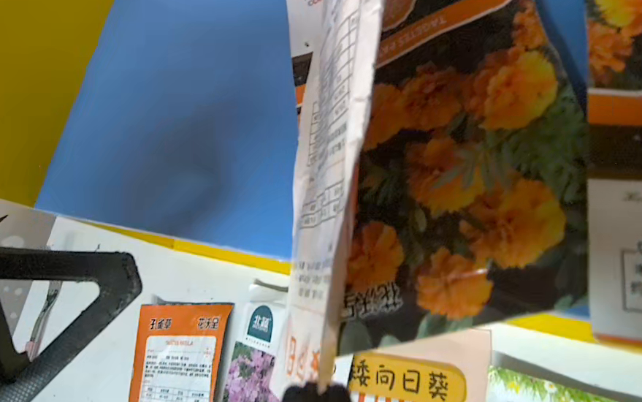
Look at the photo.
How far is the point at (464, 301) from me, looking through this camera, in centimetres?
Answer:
approximately 16.5 cm
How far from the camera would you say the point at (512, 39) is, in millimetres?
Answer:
approximately 177 mm
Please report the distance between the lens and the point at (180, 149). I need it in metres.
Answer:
approximately 0.284 m
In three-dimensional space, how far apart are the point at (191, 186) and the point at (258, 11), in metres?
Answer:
approximately 0.102 m
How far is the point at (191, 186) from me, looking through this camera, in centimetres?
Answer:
approximately 26.9 cm
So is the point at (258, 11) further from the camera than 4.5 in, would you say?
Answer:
yes
